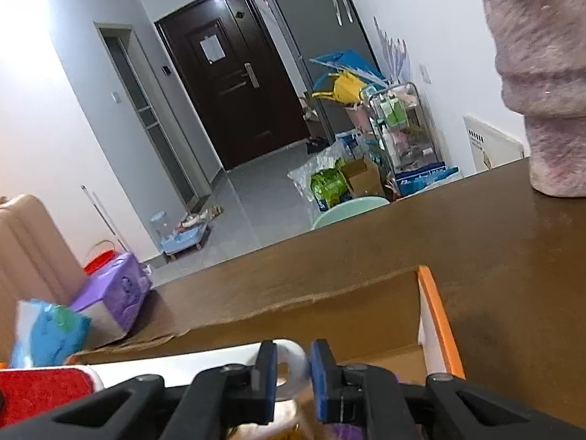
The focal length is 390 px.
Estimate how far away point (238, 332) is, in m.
0.289
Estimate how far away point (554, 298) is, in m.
0.254
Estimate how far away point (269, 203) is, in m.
3.242
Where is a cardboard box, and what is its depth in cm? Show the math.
Location: (361, 174)
Endpoints: (348, 183), (379, 175)
Span in the image = √((379 - 348)² + (183 - 175)²) = 32 px
Physical span ≈ 18.5 cm
Distance from the camera = focal length × physical span / span in the image = 390 × 18.5 / 32 = 225.5 cm
